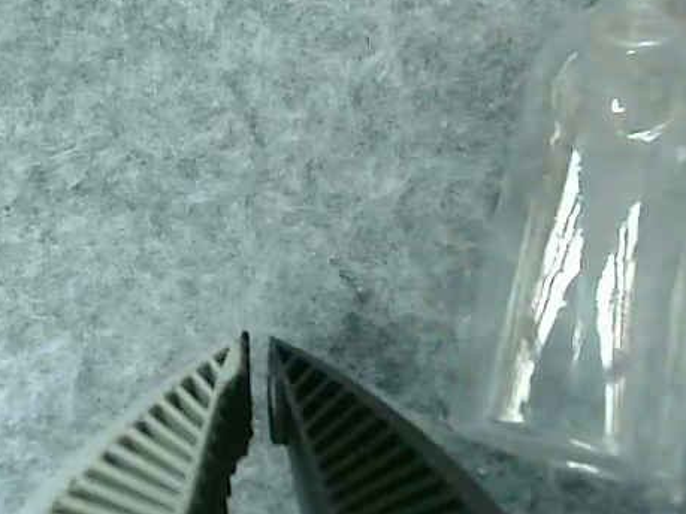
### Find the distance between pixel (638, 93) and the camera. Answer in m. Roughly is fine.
0.16

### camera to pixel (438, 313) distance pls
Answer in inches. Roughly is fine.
6

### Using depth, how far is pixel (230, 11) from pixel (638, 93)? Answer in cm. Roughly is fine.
10

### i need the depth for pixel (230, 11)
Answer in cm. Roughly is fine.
17

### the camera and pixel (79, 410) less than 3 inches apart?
Nope.

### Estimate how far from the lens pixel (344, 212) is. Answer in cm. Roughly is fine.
16

